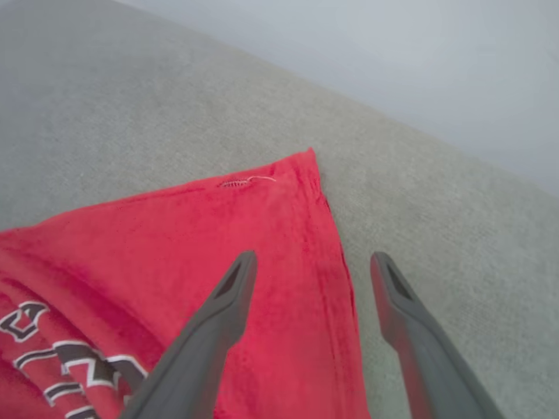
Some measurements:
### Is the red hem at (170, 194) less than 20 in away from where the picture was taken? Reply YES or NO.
YES

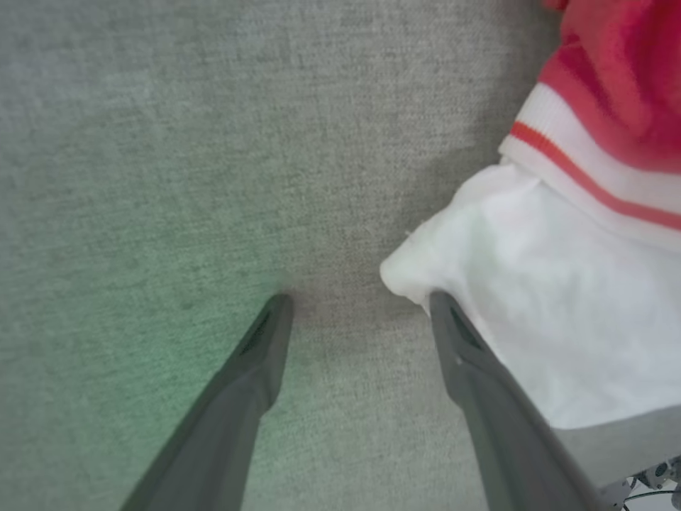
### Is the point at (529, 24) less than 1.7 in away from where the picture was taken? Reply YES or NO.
NO

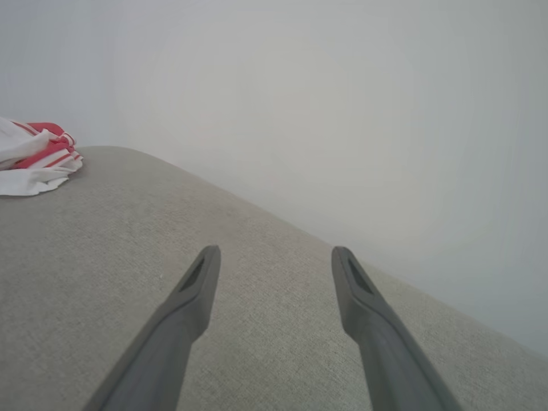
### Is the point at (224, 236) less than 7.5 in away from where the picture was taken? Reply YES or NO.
NO

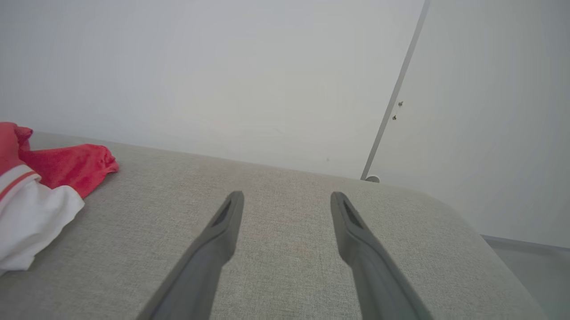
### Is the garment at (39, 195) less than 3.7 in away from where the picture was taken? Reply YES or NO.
NO

